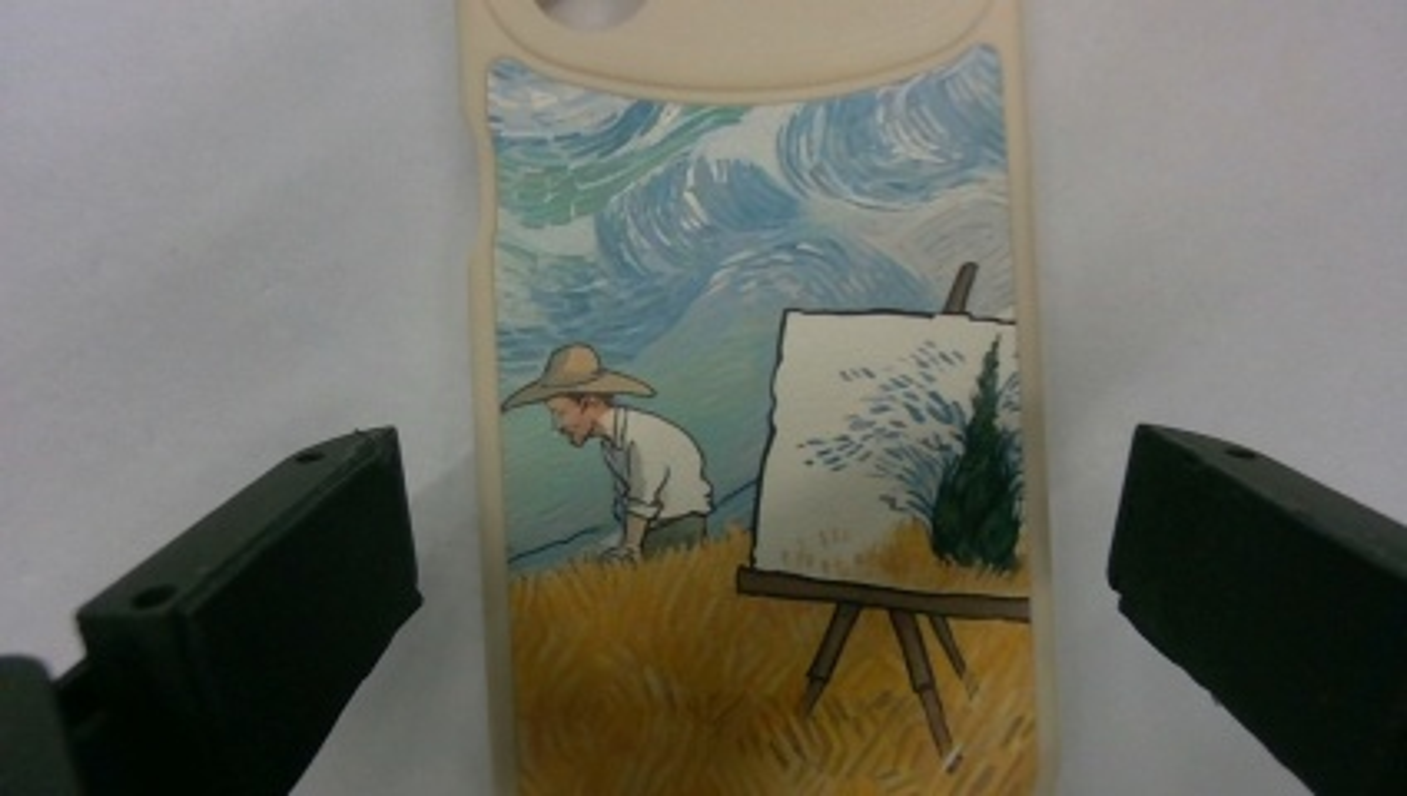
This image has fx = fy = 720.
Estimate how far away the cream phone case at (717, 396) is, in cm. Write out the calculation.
Actual size ≈ 8.0 cm
Edges: (478, 405), (1035, 386)
Size in the image = √((1035 - 478)² + (405 - 386)²) = 557 px
Distance = focal length · actual size / size in the image = 720 · 8.0 / 557 = 10.3 cm
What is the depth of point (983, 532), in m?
0.101
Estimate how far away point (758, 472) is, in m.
0.100
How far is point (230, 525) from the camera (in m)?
0.064
